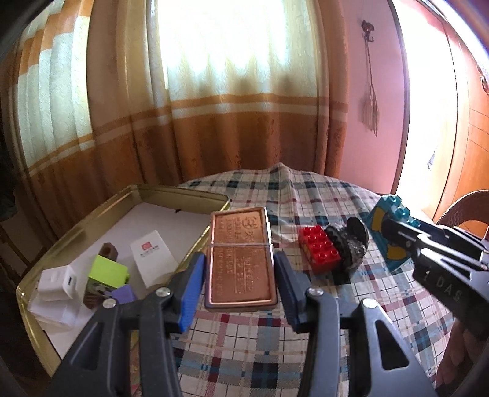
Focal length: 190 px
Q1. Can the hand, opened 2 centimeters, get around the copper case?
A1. no

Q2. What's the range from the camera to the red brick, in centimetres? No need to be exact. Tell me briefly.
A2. About 19 centimeters from the camera.

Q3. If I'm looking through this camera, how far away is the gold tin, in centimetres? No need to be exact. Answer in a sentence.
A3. The camera is 27 centimeters from the gold tin.

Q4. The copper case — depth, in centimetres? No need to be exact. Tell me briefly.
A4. 11 centimeters.

